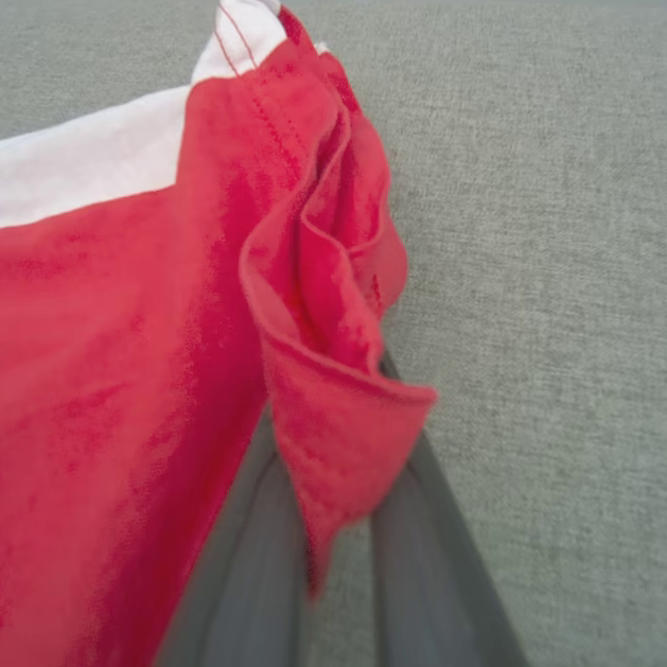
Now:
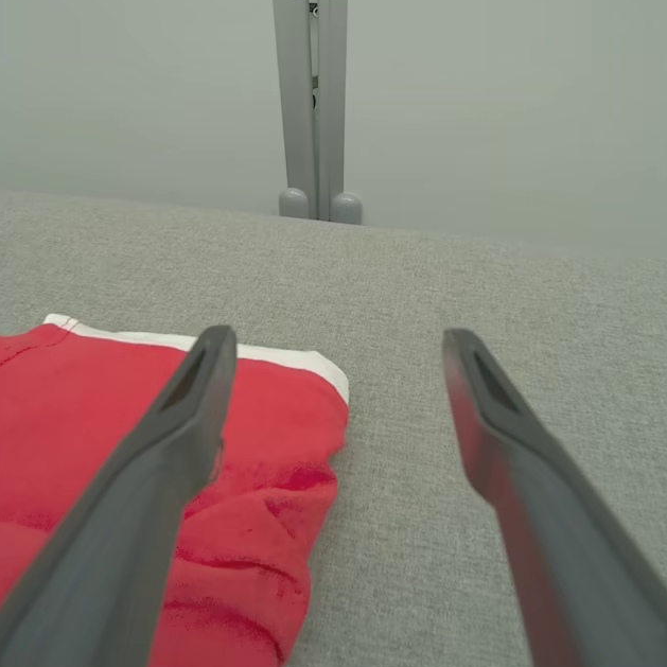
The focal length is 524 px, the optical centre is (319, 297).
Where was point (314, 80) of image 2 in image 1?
out of view
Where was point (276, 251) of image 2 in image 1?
[175, 53]
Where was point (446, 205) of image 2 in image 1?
out of view
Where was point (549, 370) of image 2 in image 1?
[645, 268]
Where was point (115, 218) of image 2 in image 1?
out of view
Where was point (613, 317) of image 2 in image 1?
out of view
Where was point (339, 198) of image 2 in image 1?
out of view
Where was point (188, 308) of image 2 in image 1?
hidden
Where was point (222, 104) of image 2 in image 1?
out of view
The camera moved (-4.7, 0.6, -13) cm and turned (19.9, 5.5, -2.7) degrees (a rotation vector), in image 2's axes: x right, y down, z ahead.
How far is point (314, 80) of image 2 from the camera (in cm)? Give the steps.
Match in image 1: out of view, so can't triangulate
Depth ≈ 60.3 cm
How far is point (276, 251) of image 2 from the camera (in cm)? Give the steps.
Match in image 1: (175, 53)
Lens distortion: small
Without the rotation = (175, 53) rotated by (-19.9, -5.5, 2.7) degrees = (142, 240)
Disparity in x = 142 - 276 = -134 px
Pixels from centre = 142 - 319 = -177 px
Depth = (focal length × move right - pixels from centre × move ahead) / disparity = (524 × (-4.7) - (-177) × (-13)) / (-134) = (-2462.8 - 2301) / (-134) = -4763.8 / (-134) = 35.6 cm
